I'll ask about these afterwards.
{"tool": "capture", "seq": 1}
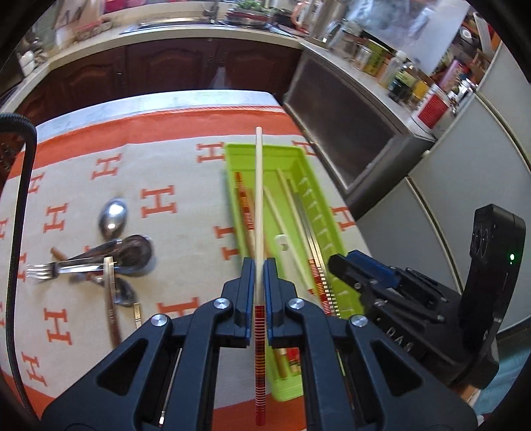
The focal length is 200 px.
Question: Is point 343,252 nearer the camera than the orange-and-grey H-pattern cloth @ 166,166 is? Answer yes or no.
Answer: yes

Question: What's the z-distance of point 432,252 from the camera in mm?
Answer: 397

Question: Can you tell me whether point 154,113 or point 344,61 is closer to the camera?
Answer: point 154,113

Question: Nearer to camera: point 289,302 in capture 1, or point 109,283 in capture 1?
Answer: point 289,302 in capture 1

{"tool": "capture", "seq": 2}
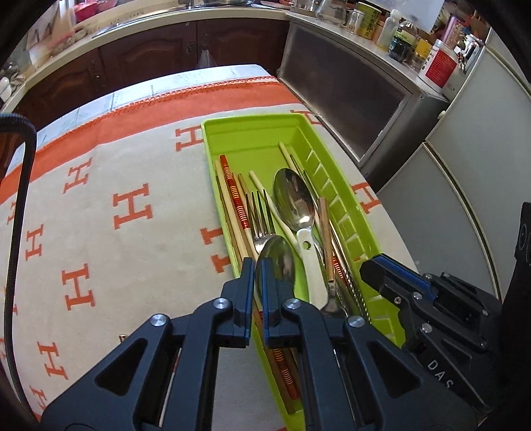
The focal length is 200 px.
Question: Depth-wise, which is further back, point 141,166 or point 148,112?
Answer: point 148,112

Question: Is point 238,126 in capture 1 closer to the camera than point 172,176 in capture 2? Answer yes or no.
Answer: no

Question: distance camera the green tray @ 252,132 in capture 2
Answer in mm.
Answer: 223

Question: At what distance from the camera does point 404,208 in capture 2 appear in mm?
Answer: 486

